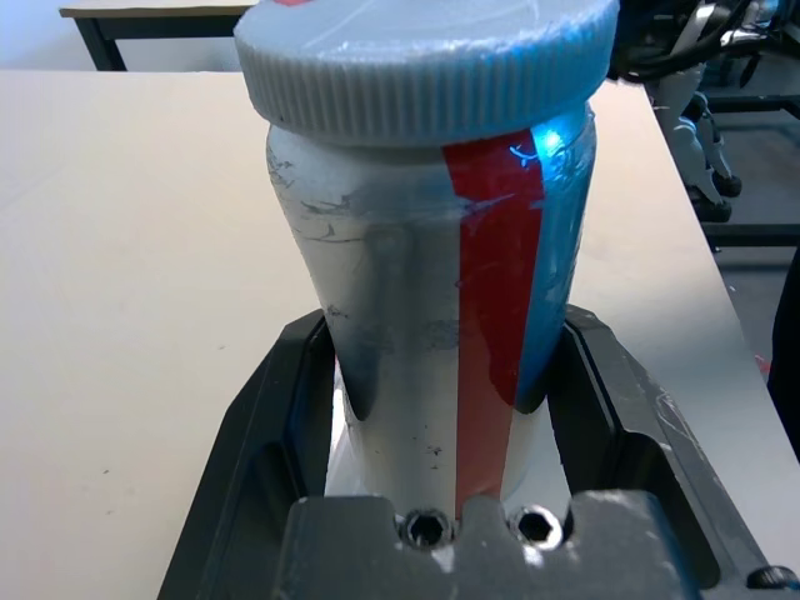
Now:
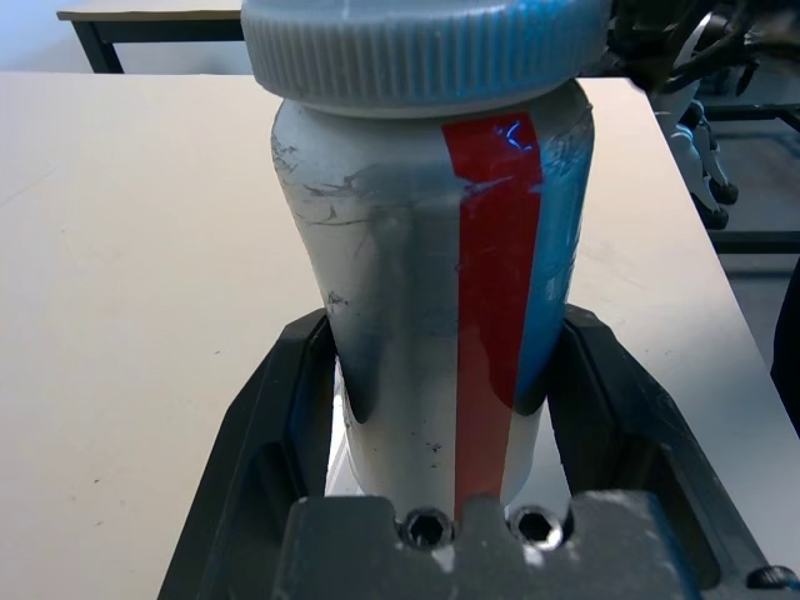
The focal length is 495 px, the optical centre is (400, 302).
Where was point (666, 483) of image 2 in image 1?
on the gripper
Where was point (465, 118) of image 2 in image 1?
moved
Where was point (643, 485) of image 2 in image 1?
on the gripper
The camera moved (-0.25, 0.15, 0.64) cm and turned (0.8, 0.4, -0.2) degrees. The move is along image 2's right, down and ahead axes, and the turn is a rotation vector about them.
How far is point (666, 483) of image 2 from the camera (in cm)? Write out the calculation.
In image 1: it moves with the camera, so can't triangulate
Depth by eye ≈ 7.9 cm
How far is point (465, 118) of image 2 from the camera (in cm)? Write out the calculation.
In image 1: it moved, so can't triangulate
Depth by eye ≈ 7.4 cm
